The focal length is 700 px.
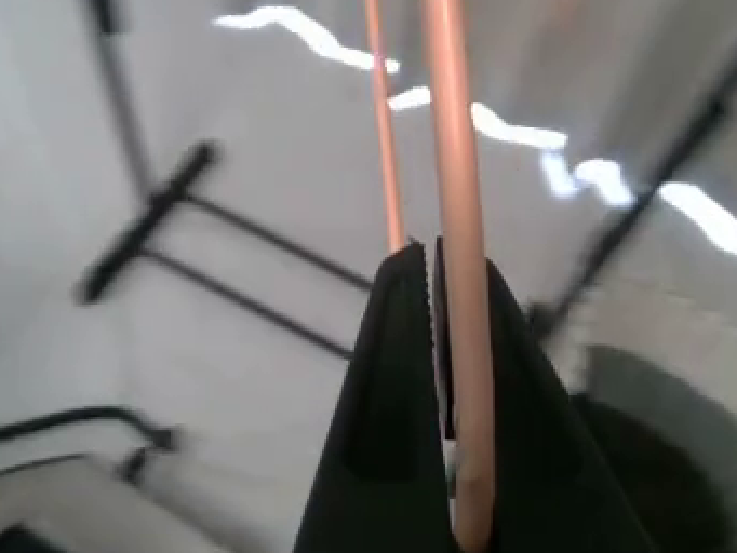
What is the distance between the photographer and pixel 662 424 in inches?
40.58

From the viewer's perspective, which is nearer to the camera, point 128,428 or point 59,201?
point 128,428

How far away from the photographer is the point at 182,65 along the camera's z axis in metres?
1.518

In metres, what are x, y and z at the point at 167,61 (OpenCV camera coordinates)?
(-0.437, -0.467, 1.520)

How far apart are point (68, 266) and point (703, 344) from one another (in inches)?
41.17

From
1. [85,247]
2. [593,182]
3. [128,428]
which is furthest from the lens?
[593,182]

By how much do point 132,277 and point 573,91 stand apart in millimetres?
923

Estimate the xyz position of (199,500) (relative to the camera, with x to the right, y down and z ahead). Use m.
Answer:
(-0.265, 0.352, 1.093)

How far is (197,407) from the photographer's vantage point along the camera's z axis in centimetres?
117.0

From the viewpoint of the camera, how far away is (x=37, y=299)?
1221mm

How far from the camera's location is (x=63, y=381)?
3.791ft

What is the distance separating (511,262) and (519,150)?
0.940 feet

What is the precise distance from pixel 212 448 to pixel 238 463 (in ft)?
0.163

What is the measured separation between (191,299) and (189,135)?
375 millimetres

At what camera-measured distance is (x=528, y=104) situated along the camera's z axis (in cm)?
146.9

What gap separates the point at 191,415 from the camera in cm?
116.0

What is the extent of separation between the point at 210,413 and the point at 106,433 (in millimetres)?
166

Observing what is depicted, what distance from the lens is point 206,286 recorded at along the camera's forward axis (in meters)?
1.279

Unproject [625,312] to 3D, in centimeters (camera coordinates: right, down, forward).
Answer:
(33.5, 4.6, 90.7)

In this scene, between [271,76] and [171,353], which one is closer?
[171,353]

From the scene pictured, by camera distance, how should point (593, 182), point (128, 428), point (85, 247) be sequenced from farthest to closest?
point (593, 182), point (85, 247), point (128, 428)

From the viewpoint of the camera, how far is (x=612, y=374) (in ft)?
3.326
